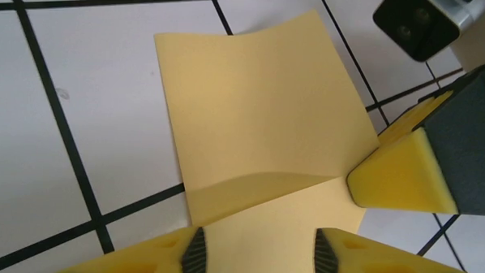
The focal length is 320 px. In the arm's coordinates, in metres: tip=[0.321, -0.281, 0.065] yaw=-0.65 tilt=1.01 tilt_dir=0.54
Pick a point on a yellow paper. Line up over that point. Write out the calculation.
Yellow paper: at (270, 121)
Going straight down, the gripper lands at: (193, 253)
Error right in the picture: about 0.039 m
Error up in the picture: about 0.071 m
Picture right, in the arm's axes = (cos(yaw), sin(yaw)) = (cos(-0.65), sin(-0.65)) = (0.796, -0.605)
Picture up, in the arm's axes = (-sin(yaw), cos(yaw)) = (0.605, 0.796)
Move = error right * picture right + error up * picture up = 0.039 * (0.796, -0.605) + 0.071 * (0.605, 0.796) = (0.074, 0.033) m
New position = tip + move = (0.321, -0.281) + (0.074, 0.033) = (0.395, -0.248) m
Distance to move = sqrt(0.074^2 + 0.033^2) = 0.081 m
Lined up to begin with (within 0.02 m)? 0.081 >= 0.02, so no
